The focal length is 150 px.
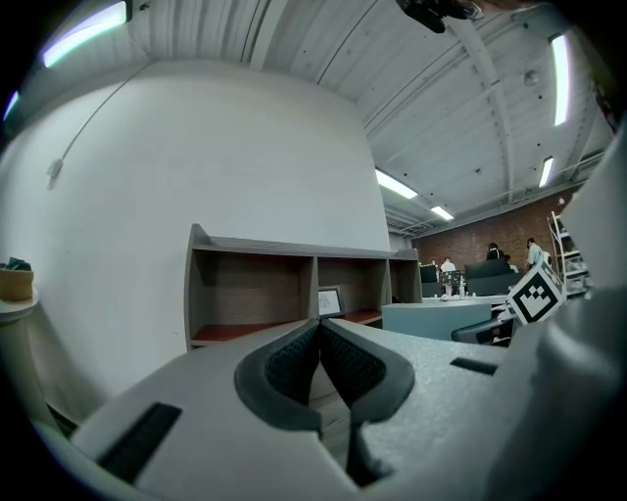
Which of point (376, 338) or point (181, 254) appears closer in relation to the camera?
point (376, 338)

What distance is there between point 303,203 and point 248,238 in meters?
0.260

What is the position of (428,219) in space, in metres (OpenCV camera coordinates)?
(3.528, -0.905, 3.904)

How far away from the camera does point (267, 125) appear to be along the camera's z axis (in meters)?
0.585

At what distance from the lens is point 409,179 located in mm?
2297

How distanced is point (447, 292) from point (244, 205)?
2.840 meters

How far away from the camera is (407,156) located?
1774 mm

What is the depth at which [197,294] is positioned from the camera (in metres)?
0.300

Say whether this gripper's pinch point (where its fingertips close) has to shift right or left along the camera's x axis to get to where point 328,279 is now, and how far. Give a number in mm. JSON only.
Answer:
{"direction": "right", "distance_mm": 43}

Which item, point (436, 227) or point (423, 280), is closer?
point (423, 280)

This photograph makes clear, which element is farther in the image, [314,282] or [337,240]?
[337,240]

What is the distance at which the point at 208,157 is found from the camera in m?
0.440

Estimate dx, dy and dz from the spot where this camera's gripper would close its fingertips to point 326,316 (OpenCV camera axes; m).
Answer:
(0.031, 0.181, 0.371)

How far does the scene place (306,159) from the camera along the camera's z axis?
640 millimetres

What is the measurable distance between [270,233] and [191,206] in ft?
0.943

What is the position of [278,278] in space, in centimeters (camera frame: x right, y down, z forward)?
(-12.0, 9.8, 47.2)

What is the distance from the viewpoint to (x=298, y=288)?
1.606ft

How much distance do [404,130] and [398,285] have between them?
74.39 inches

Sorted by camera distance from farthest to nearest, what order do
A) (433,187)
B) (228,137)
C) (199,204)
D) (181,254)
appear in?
1. (433,187)
2. (228,137)
3. (199,204)
4. (181,254)

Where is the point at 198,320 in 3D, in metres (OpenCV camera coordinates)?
(-0.291, 0.180, 0.290)

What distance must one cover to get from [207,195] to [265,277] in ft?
1.138

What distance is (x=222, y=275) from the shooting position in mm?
398

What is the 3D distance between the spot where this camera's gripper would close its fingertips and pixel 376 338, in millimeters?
46

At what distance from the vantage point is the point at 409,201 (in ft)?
9.901

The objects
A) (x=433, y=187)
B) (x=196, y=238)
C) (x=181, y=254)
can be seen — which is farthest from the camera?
(x=433, y=187)

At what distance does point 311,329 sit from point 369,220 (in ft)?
2.427

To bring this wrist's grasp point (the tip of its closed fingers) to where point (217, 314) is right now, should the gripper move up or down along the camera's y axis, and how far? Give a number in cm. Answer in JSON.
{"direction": "down", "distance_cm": 14.1}
